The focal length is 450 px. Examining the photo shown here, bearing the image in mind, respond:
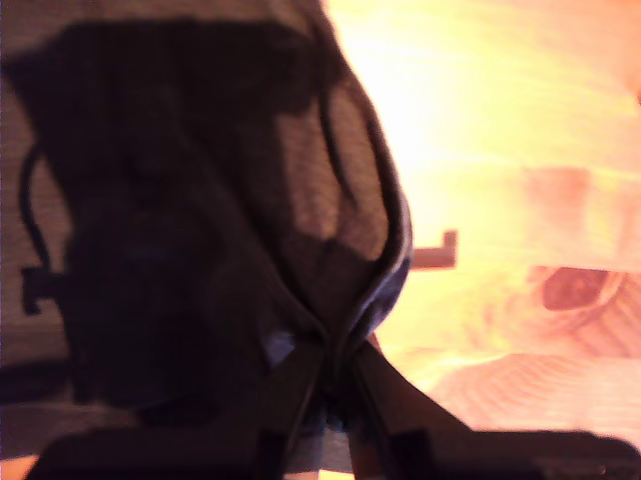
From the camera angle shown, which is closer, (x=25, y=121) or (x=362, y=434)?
(x=362, y=434)

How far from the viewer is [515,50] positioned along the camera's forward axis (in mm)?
193

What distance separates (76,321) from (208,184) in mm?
83

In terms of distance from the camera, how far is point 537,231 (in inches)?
8.52

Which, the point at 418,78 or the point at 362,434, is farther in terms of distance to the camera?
the point at 418,78

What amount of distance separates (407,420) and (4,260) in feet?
0.598

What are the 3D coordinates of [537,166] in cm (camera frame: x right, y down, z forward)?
(9.6, -3.3, 20.8)

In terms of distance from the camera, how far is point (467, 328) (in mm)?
227

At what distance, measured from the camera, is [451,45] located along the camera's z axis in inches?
7.49

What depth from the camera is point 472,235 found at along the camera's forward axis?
0.701 ft

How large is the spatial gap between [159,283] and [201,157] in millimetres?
58

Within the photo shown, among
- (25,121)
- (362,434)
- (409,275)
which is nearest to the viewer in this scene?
(362,434)

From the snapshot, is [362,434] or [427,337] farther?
[427,337]

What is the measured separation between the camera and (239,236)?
19.3 cm

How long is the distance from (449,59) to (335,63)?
0.159 feet

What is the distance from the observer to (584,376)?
0.241 meters

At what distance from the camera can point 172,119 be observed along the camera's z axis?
7.30 inches

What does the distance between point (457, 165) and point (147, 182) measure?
134mm

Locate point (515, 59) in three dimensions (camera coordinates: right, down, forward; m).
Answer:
(0.080, -0.077, 0.194)

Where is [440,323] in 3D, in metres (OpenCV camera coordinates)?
(0.056, 0.041, 0.225)

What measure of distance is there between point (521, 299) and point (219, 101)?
0.169 m

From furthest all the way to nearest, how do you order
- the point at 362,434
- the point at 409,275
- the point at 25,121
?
the point at 409,275 > the point at 25,121 > the point at 362,434

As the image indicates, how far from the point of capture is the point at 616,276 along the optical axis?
0.745ft
